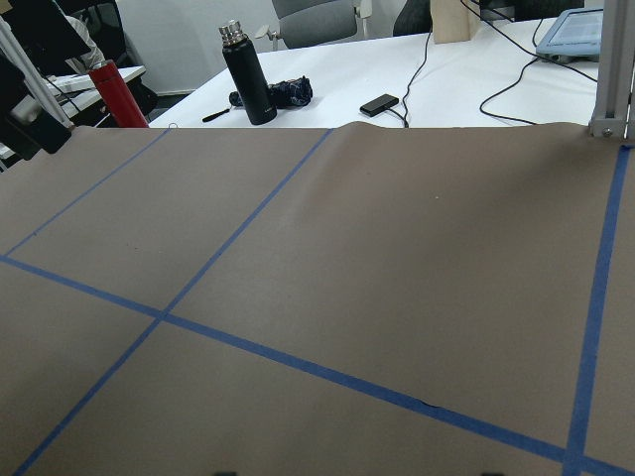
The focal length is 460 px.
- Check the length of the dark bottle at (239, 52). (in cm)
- 22.8 centimeters
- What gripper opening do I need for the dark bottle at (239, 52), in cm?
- 6.5 centimeters
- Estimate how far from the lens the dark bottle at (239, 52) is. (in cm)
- 99.5 centimeters
